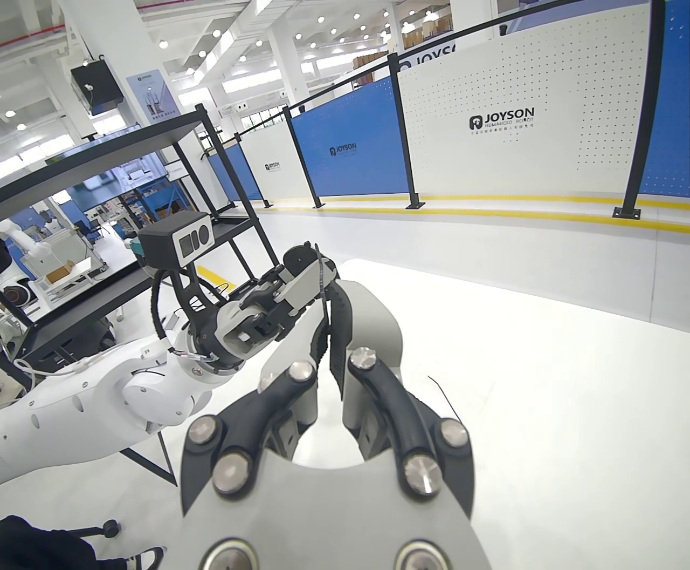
Operator: Let me know the depth of the spot at pixel (219, 201).
Robot: roughly 4.34 meters
Operator: camera to the spot at pixel (365, 177) distance pls
Robot: roughly 2.95 meters
Operator: What depth does the camera see the spot at pixel (148, 82) at?
Robot: roughly 3.08 meters
Operator: What is the Euclidean distance between the spot at pixel (219, 201) and the spot at pixel (609, 337)?
Robot: roughly 4.87 meters
Operator: Under 0.05 meters from the camera, the spot at pixel (197, 446)?
Robot: nope
